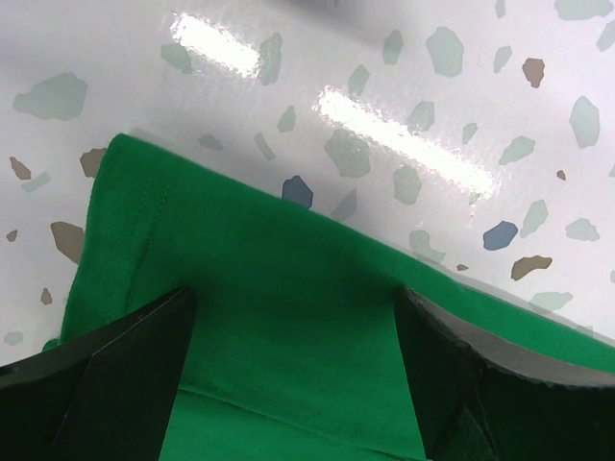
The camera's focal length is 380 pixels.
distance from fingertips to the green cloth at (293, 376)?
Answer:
Right now, the green cloth at (293, 376) is 4.4 cm from the gripper tips.
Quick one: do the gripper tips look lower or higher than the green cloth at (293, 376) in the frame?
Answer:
The gripper tips are higher in the frame.
